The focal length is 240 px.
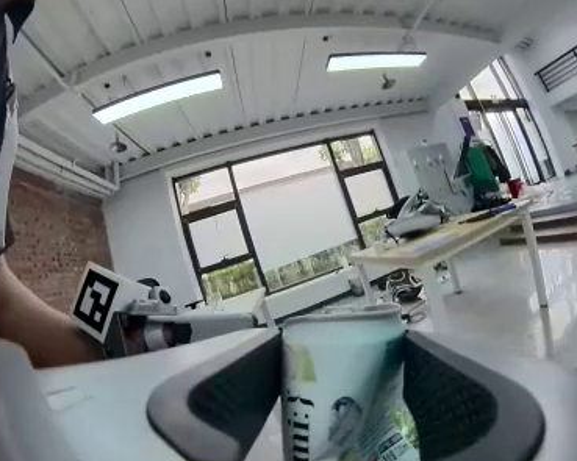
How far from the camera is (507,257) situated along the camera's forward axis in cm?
193.4

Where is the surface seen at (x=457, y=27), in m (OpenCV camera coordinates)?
(1.789, -2.379, 1.701)

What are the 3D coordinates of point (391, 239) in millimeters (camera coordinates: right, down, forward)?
(674, 67, 1453)

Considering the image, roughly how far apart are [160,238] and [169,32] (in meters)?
2.678

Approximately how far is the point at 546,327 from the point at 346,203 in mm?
3183

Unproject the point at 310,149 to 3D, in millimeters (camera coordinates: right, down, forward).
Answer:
(332, -1357, 3814)

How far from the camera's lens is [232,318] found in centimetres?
23.2

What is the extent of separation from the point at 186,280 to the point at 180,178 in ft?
5.084

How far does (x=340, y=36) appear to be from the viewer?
192.8cm

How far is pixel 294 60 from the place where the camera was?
2.208m

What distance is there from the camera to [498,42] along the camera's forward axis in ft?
5.675

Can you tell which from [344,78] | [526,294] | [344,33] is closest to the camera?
[526,294]

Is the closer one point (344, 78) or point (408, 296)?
point (408, 296)

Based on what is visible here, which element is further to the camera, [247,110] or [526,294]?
[247,110]

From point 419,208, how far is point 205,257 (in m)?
3.145

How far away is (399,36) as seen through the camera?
73.86 inches

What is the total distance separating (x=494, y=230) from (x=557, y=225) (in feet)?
6.880

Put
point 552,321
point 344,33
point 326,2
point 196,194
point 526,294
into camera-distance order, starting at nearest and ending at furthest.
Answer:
point 552,321
point 526,294
point 326,2
point 344,33
point 196,194

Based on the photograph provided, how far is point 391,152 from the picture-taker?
3.506 metres

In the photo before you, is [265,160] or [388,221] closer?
[388,221]

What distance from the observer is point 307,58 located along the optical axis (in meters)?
2.211

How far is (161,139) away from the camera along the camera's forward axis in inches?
121.69

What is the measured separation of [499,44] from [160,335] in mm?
4029
